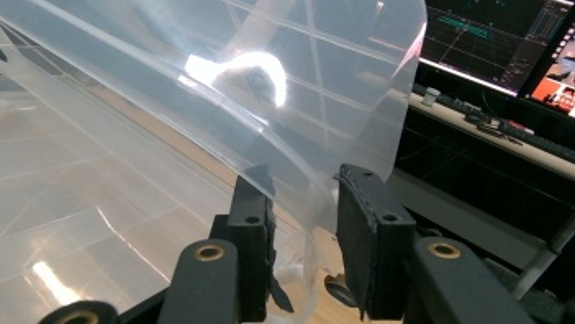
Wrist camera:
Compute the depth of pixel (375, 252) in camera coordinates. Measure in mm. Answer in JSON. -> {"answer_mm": 76}
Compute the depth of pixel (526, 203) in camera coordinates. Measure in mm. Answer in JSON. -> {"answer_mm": 1699}
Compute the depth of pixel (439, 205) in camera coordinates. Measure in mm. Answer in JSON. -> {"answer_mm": 1584}
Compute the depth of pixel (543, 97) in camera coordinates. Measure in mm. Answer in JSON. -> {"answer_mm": 1348}
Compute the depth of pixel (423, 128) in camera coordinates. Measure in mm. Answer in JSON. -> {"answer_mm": 1052}
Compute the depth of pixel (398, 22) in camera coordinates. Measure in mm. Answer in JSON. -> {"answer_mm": 170}
